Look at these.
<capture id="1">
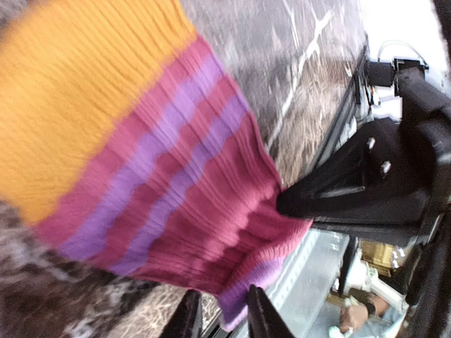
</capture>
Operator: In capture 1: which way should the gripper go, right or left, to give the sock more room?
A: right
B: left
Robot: A
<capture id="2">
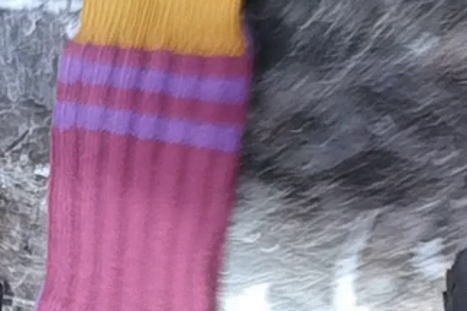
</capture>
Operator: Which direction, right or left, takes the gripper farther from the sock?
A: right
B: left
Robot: A
